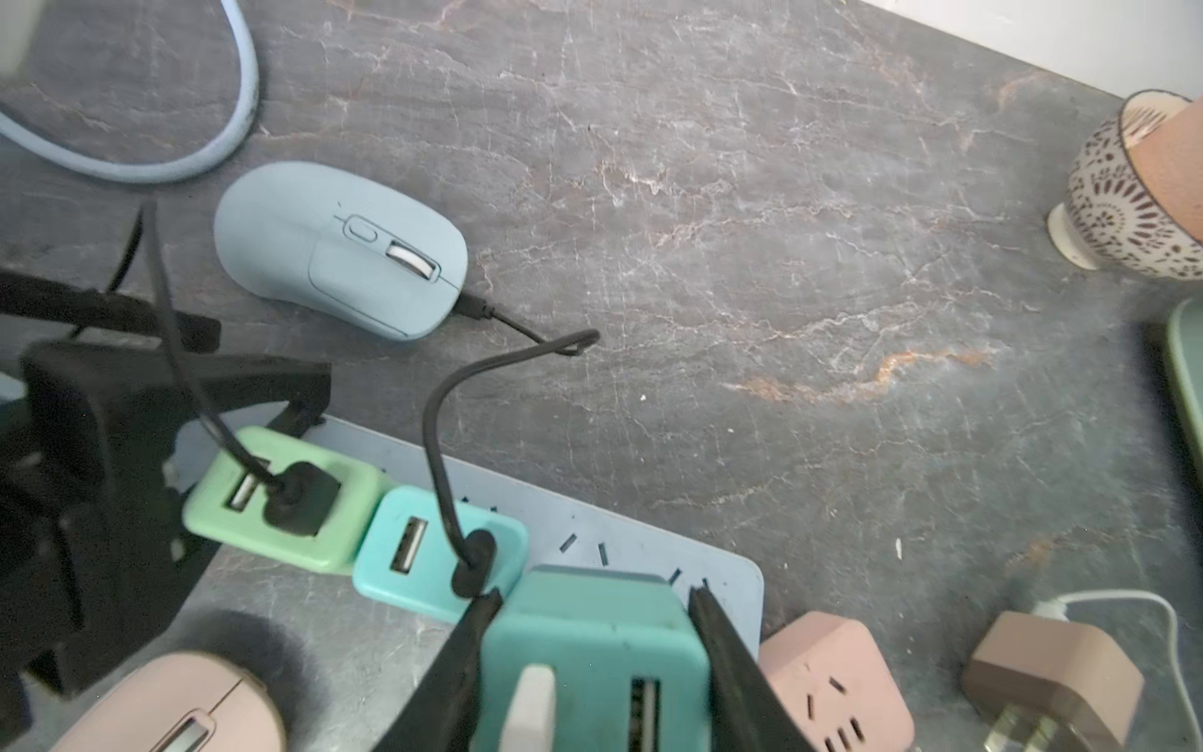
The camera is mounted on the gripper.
1. How wide is the wireless mouse @ <332, 244> from the gripper's point of view? (in cm)
5.5
2. Looking at this photo, what's the depth of the light green charger @ <227, 499>? (in cm)
10.5
3. Depth of the wireless mouse @ <332, 244> from the viewer? (in cm)
16.5
4. How far are the light green charger @ <227, 499> and the wireless mouse @ <332, 244> from each other? (in cm)
9.9
